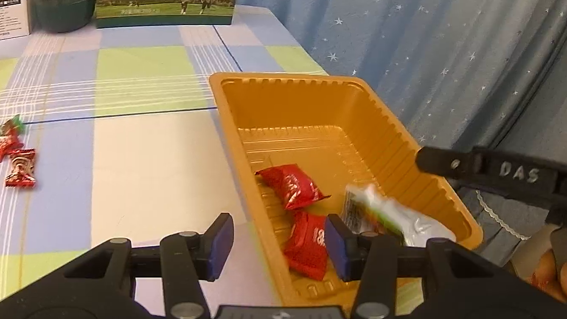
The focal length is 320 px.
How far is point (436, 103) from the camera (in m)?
1.028
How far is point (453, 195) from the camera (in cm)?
29.1
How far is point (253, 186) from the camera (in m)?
0.243
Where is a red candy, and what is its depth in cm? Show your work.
Pixel: (296, 191)
Opposite edges: (278, 196), (305, 173)
Span in the image = sqrt((305 - 278)^2 + (196 - 173)^2) = 35 px
True span ≈ 3.5 cm
Distance = focal length * true span / span in the image = 320 * 3.5 / 35 = 32.0 cm
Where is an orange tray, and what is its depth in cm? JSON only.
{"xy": [329, 126], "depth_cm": 43.3}
